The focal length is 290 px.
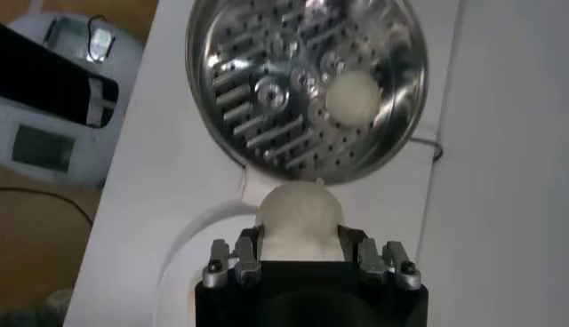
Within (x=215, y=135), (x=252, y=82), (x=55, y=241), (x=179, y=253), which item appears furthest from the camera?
(x=55, y=241)

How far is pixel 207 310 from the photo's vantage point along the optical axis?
128 mm

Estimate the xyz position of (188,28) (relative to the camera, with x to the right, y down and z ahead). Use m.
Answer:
(-0.108, -0.149, 0.317)

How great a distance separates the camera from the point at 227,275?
14.7cm

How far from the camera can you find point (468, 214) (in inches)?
19.73

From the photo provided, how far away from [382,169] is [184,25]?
468 mm

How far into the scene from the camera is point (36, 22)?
983mm

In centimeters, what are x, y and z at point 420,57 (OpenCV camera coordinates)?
(16.7, -13.5, 36.5)

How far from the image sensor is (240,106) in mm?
389

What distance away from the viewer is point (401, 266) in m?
0.15

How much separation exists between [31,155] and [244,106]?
0.94 m

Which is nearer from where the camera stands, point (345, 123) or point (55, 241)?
point (345, 123)

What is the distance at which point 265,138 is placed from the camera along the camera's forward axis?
1.294 ft

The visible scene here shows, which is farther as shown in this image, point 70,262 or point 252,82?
point 70,262

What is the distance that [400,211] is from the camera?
0.58 m

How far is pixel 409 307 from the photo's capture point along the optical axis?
13.1 cm

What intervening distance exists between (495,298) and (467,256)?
75mm

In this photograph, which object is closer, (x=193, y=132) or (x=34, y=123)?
(x=193, y=132)

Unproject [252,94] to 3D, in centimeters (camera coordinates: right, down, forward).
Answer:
(-4.7, -9.5, 39.4)

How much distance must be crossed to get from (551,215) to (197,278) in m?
0.52

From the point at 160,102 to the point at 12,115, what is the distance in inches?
29.41

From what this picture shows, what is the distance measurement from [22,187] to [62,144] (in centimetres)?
31.7

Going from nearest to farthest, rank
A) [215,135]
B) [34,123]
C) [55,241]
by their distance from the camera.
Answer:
1. [215,135]
2. [34,123]
3. [55,241]
